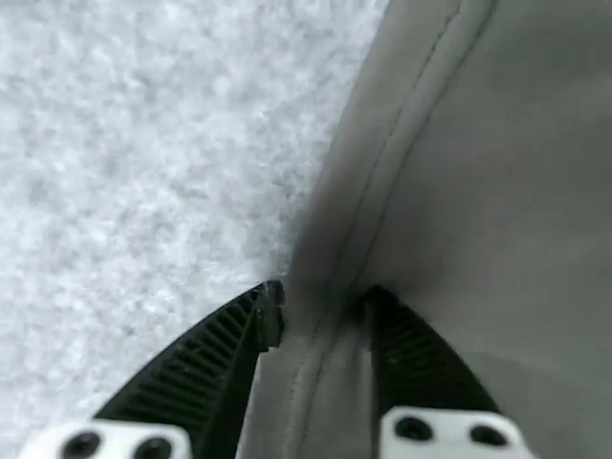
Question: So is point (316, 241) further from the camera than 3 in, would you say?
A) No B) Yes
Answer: B)

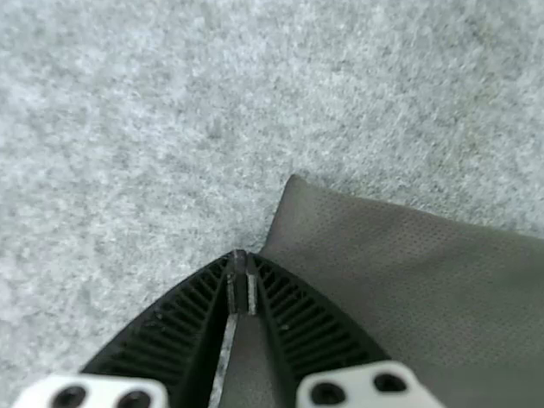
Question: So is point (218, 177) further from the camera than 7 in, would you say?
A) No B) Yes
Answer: A)

